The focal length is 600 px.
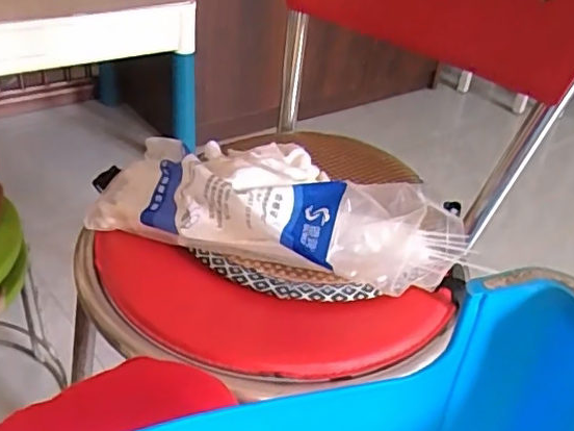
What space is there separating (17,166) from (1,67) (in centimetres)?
49.7

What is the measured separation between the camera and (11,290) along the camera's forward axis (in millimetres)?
678

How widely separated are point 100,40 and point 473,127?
1354 mm

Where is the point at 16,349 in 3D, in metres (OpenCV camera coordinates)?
(-0.449, 0.221, 0.996)

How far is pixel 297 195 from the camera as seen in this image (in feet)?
1.765

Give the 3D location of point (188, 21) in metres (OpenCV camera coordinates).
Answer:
(-0.199, -0.393, 1.218)

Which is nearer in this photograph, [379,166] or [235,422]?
[235,422]

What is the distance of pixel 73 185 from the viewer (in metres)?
1.527

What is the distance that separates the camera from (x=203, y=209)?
0.539m

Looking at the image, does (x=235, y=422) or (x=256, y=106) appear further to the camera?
(x=256, y=106)

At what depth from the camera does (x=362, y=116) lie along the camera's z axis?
1.908m

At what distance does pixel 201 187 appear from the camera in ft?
1.750

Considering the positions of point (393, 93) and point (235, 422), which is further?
point (393, 93)

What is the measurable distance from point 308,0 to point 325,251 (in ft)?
1.176

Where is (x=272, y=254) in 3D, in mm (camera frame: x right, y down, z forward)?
(-13, 35, 546)

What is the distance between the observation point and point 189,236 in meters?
0.557

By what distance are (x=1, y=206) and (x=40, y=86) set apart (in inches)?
39.61

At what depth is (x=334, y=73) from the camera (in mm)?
1752

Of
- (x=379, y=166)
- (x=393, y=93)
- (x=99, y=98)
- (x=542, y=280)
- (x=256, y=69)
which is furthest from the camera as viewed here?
(x=393, y=93)

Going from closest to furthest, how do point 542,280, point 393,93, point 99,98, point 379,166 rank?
point 542,280 → point 379,166 → point 99,98 → point 393,93

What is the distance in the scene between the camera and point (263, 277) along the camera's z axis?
54.1cm

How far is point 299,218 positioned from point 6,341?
2.250ft

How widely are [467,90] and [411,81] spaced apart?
9.31 inches
